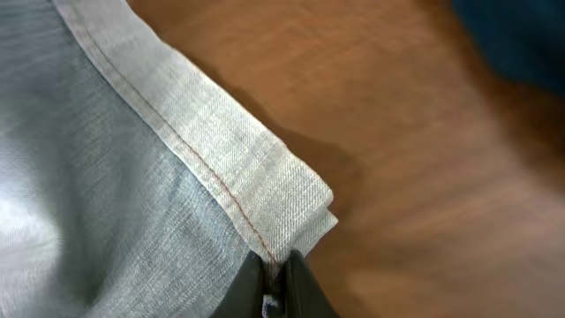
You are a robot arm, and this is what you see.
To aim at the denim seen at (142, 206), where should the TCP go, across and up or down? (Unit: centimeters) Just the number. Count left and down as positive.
(6, 0)
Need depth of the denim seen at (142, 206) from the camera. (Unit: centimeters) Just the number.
12
